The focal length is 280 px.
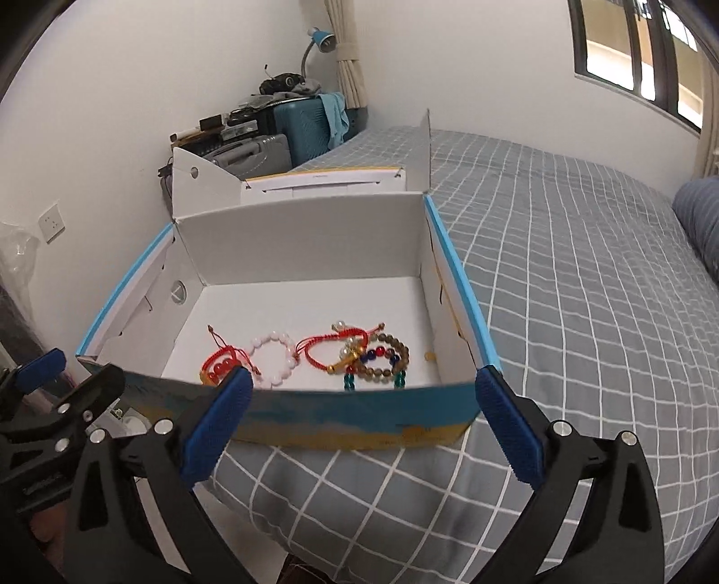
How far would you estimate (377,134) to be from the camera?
1.092 meters

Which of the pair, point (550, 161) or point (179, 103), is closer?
point (179, 103)

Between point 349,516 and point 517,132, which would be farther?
point 517,132

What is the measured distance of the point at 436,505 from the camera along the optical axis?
164mm

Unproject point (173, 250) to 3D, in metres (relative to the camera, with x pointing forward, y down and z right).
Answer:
(0.305, -0.057, -0.262)

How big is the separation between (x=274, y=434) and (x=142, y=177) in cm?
97.7

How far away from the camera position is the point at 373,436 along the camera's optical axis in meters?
0.181

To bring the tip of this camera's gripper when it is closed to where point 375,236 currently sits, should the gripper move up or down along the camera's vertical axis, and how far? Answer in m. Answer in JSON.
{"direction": "up", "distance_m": 0.105}

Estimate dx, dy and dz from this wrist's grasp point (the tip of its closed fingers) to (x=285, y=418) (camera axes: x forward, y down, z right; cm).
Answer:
(3.0, 4.4, -5.3)

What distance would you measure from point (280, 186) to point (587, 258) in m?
0.627

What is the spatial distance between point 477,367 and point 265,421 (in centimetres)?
14.3

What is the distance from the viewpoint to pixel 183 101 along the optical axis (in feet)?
2.142

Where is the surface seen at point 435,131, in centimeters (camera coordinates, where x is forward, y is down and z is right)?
(103.7, -70.2, 29.9)

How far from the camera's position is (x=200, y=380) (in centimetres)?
26.1

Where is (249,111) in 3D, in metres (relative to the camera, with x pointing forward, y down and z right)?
(0.821, -0.693, -0.448)

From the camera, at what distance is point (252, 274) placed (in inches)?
14.48

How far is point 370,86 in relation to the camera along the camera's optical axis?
107.3 cm

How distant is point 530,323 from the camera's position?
29.3 cm

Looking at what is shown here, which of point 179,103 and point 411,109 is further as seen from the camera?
point 411,109

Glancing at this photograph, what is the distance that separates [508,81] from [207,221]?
1.206 metres

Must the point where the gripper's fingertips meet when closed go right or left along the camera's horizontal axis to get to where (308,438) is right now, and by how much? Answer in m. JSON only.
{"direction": "left", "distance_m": 0.046}

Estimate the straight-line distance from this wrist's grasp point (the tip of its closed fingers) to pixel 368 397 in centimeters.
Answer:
1.8

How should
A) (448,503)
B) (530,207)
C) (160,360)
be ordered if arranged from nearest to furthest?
(448,503) → (160,360) → (530,207)

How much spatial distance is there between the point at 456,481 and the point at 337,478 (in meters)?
0.097

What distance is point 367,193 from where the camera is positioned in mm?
296

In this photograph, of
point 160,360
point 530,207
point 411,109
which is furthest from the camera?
point 411,109

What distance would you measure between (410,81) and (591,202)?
0.919m
